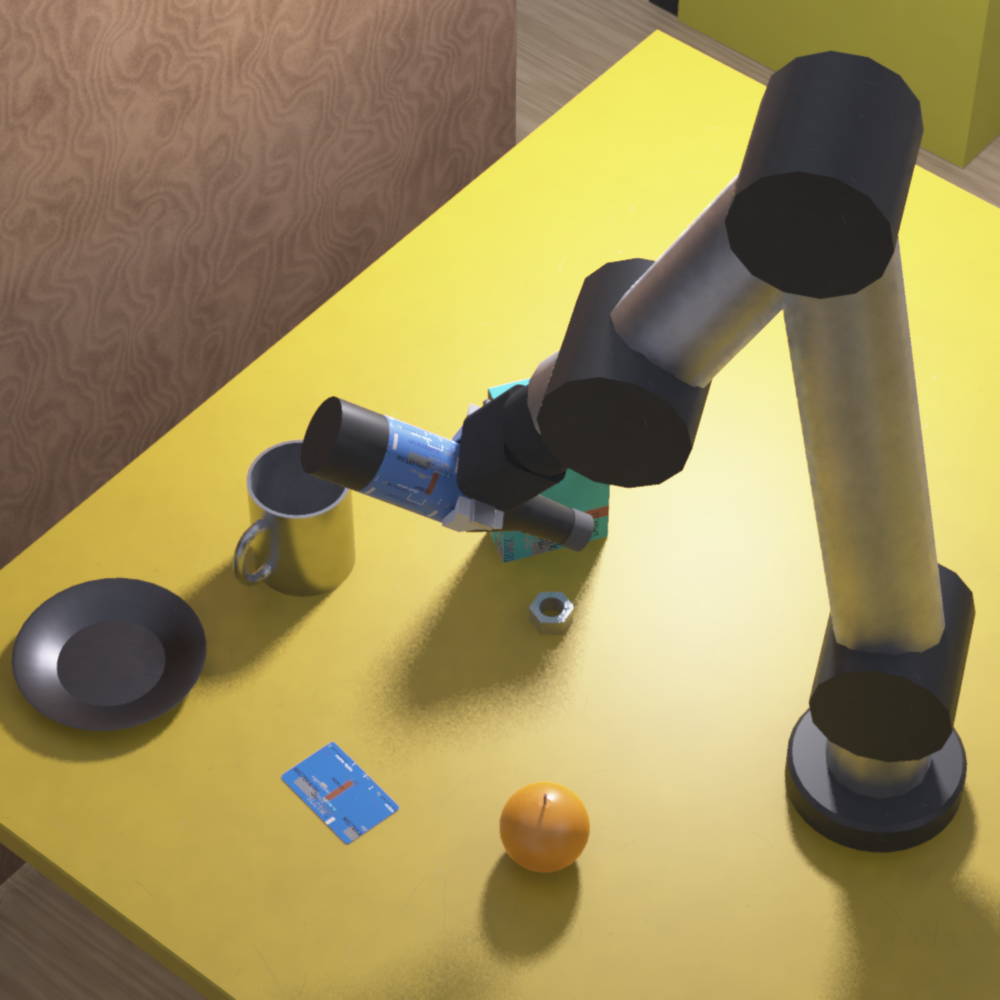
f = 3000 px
In camera coordinates, the bottle at (x=416, y=471) has a depth of 2.19m.
Relative to the camera, the mug at (x=290, y=537) sits at a depth of 2.44m.
Comparing point (x=133, y=703) and point (x=857, y=501), the more distant object is point (x=133, y=703).
As the crow flies, the bottle at (x=416, y=471) to the card at (x=340, y=792) is 0.32m.
The distance between the lens and the nut at (x=548, y=604) is 2.48m.
The 3D distance between the mug at (x=290, y=537) and point (x=133, y=703) comes to 0.18m.
